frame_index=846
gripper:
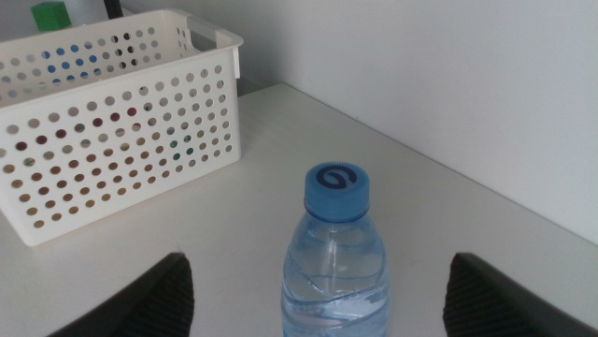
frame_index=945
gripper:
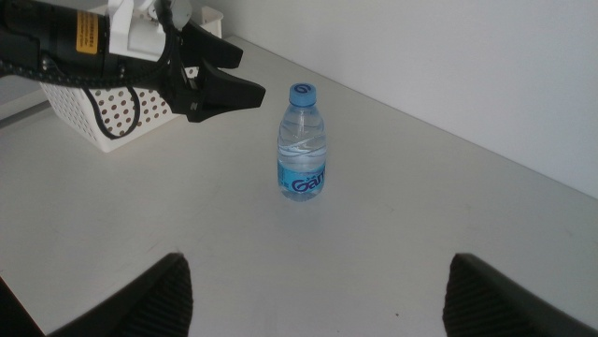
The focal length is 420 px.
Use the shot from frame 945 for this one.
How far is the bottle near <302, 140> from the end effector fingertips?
Roughly 40.0cm
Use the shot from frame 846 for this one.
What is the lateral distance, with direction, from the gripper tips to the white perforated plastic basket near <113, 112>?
Left: 17.5cm
